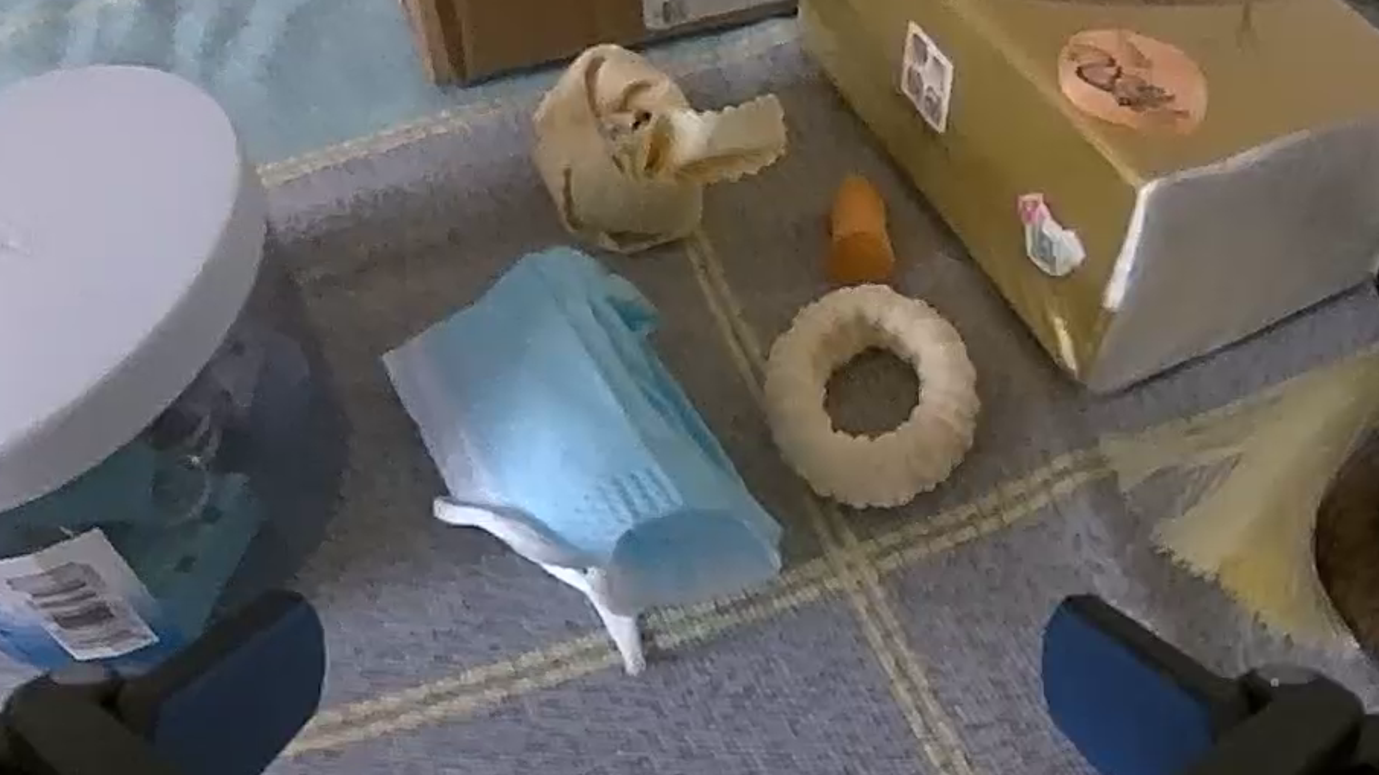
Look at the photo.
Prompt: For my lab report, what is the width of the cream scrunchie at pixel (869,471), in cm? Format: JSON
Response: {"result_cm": 4.1}

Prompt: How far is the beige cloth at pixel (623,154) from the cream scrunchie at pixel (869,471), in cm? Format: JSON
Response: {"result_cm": 8.4}

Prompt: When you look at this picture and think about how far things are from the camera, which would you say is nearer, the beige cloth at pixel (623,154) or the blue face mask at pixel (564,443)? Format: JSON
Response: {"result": "blue face mask"}

